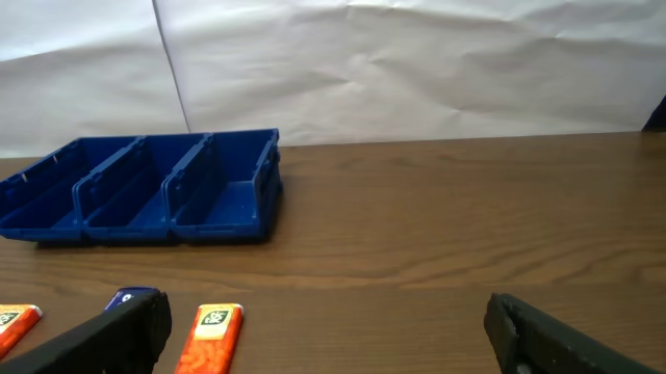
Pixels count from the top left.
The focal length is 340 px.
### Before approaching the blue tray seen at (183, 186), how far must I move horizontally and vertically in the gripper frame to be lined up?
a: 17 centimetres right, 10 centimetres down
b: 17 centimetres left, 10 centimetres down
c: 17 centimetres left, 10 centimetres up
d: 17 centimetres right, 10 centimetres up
b

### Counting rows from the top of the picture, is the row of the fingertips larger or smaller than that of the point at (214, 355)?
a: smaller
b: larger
a

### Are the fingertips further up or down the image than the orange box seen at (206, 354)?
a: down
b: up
b

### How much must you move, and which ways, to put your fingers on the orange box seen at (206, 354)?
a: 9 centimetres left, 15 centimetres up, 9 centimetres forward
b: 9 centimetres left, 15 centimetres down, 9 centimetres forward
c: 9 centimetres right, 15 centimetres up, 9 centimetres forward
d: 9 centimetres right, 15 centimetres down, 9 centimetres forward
b

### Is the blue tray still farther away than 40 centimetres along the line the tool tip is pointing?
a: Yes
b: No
b

